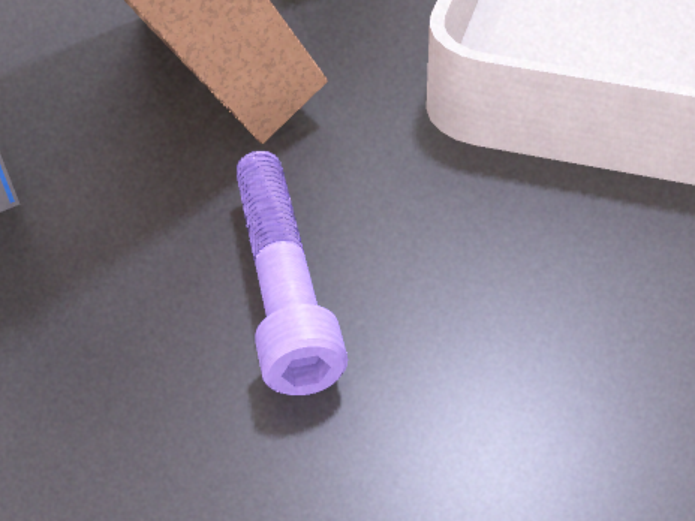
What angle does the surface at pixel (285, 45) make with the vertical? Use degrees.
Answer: 0°
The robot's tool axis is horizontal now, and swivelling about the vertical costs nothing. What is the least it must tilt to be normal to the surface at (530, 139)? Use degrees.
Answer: 0°
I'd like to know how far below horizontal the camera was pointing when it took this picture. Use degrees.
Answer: 45°
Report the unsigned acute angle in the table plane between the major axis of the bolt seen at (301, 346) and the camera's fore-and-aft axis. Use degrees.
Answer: 10°
